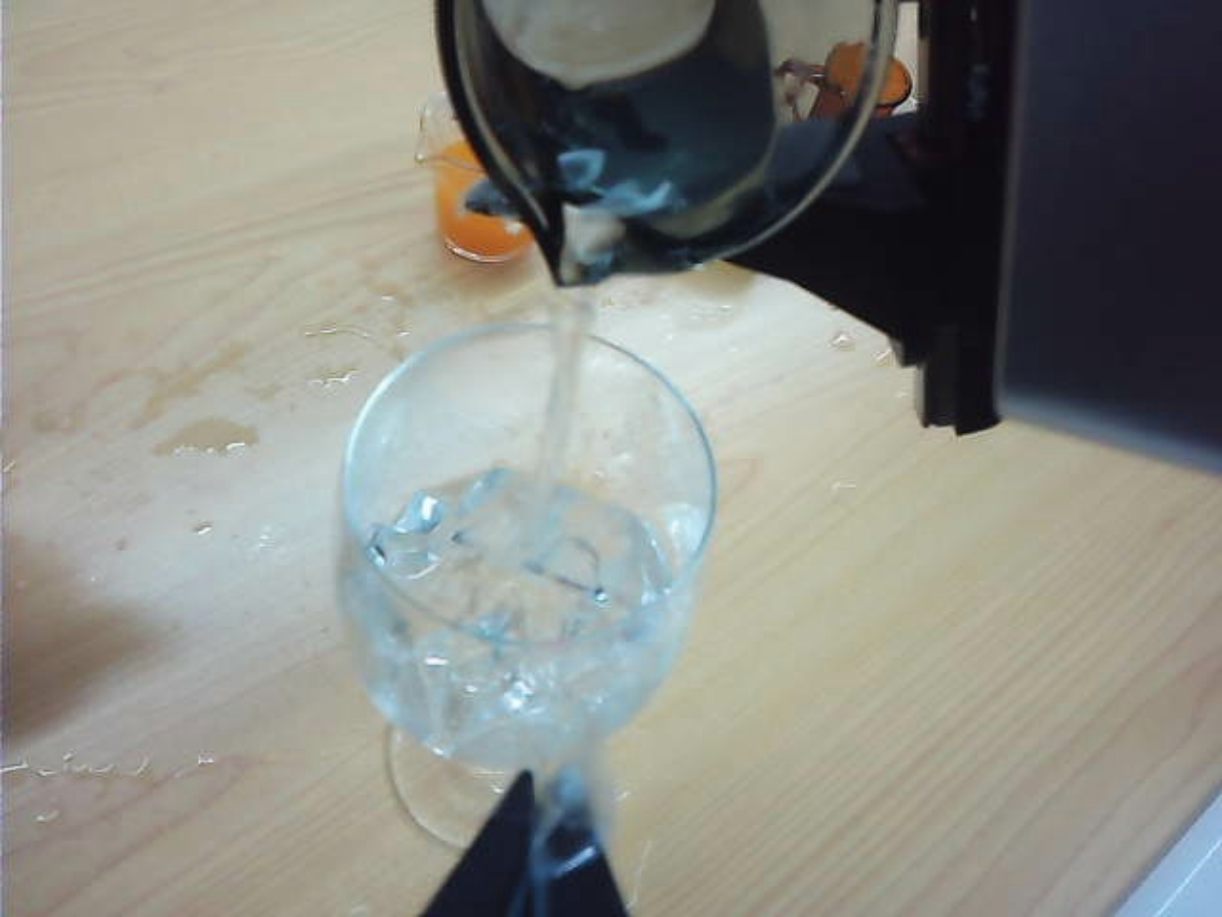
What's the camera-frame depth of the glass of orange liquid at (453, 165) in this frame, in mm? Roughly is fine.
405 mm
